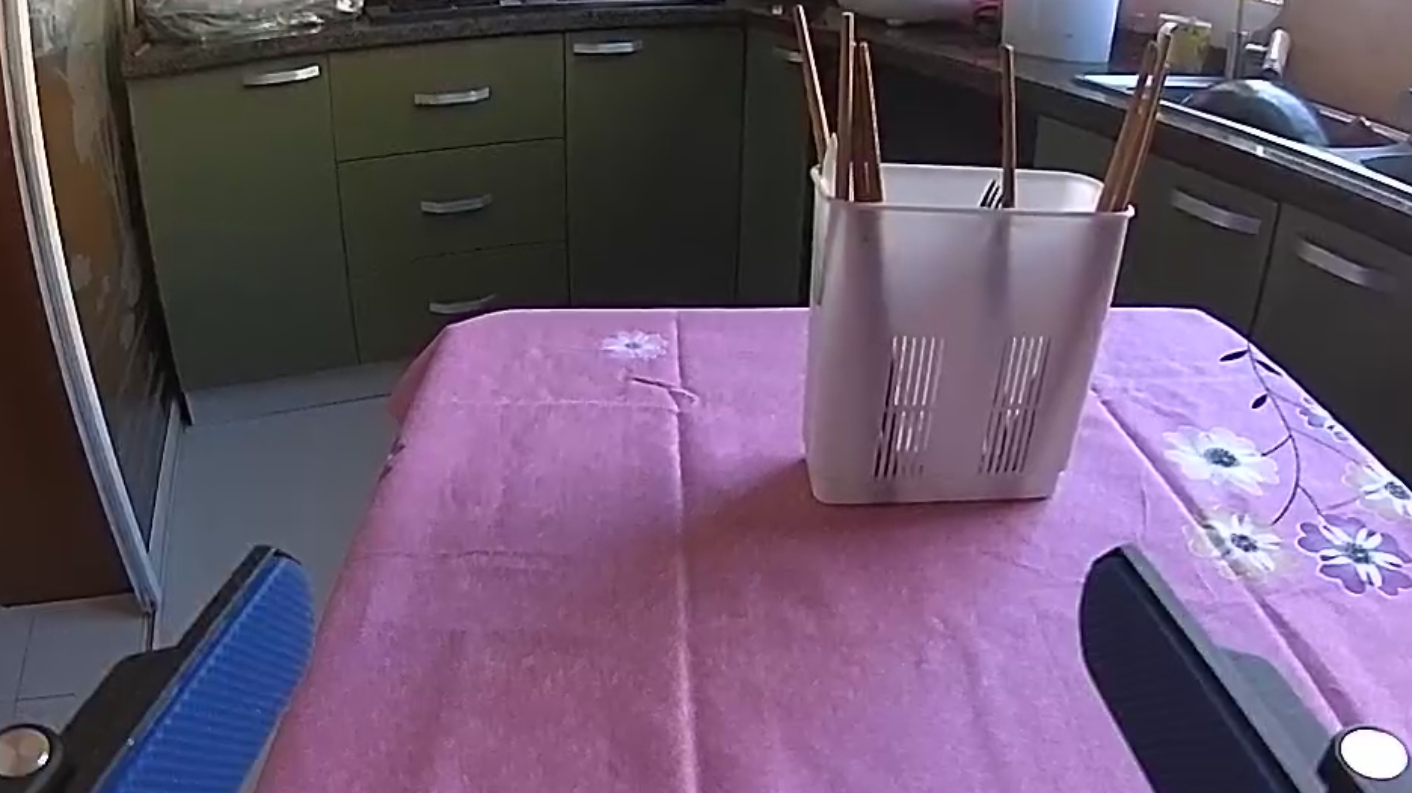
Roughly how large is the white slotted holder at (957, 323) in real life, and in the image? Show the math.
Actual size ≈ 16.4 cm
Opposite edges: (960, 499), (972, 170)
Size in pixels = √((972 - 960)² + (499 - 170)²) = 329 px
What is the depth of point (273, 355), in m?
1.805
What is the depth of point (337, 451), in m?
1.732
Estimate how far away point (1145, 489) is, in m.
0.455
